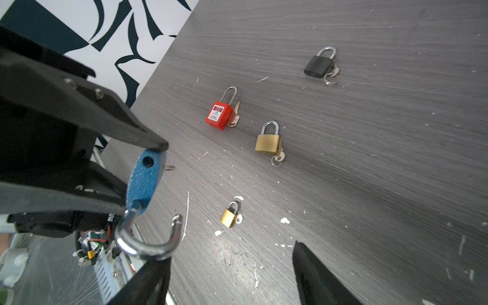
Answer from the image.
[request] Taking the camera as the origin, where is the shackle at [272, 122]? Express it as x, y, z in inches along x right, y down, z forward.
[reply] (2.5, -1.9, 11.2)
